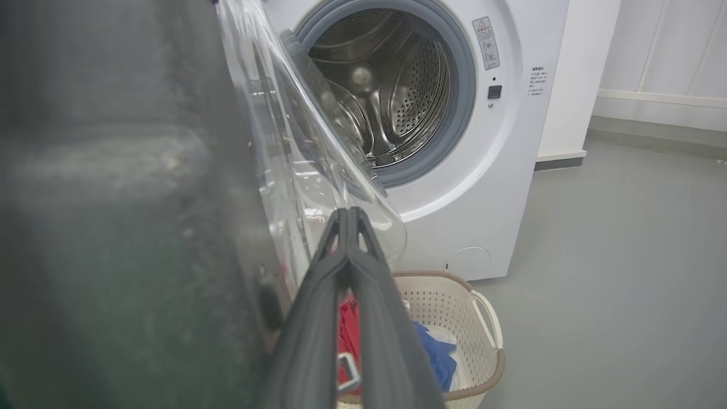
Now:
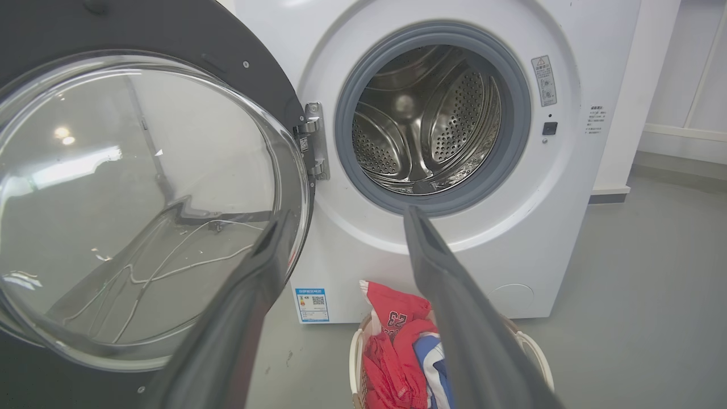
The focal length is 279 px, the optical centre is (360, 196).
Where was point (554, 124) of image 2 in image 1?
[498, 87]
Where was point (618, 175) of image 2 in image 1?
[574, 140]
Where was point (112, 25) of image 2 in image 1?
out of view
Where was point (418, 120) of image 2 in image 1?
[376, 93]
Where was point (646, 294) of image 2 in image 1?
[597, 250]
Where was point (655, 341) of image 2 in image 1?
[605, 292]
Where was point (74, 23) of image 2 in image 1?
out of view
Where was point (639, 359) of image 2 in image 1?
[589, 309]
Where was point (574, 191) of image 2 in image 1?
[521, 153]
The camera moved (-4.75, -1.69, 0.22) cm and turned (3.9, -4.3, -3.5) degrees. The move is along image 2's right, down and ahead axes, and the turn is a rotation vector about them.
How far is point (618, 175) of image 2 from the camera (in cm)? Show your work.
Match in image 1: (574, 140)
Lens distortion: too large to triangulate
Estimated depth ≈ 111.3 cm
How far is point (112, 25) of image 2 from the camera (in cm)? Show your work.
Match in image 1: out of view, so can't triangulate
Estimated depth ≈ 22.6 cm
